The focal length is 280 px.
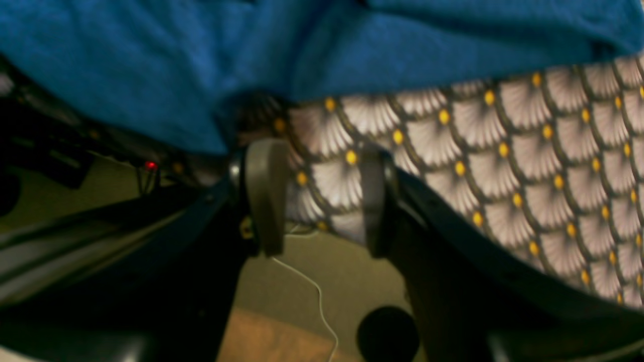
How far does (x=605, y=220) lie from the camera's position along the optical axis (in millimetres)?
162

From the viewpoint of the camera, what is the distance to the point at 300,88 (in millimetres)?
130

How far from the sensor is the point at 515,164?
5.96 inches

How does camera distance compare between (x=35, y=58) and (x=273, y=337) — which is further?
(x=273, y=337)

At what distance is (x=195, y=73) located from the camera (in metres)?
0.11

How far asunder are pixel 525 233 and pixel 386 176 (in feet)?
0.39

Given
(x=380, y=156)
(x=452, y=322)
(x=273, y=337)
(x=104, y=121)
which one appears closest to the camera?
(x=452, y=322)

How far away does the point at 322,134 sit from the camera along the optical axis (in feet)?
0.46

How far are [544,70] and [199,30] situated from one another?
0.17 metres

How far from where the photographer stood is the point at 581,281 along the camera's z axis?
16.2cm

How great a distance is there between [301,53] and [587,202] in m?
0.18

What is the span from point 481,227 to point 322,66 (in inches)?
4.72

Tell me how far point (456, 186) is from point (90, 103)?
6.98 inches

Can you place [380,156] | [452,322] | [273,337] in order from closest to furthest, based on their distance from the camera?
[452,322] → [380,156] → [273,337]

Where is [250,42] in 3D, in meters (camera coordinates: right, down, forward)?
(-0.028, -0.054, 0.107)

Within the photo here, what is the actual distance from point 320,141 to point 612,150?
0.17m

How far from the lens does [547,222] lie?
0.16 m

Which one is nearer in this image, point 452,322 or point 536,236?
point 452,322

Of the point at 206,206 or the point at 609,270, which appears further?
the point at 609,270

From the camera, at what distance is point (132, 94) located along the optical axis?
0.383 feet

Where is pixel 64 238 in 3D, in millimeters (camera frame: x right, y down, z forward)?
(-218, 47, 229)

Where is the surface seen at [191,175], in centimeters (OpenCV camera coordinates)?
(-6.5, -0.3, 13.5)

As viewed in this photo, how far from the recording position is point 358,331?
0.96 metres
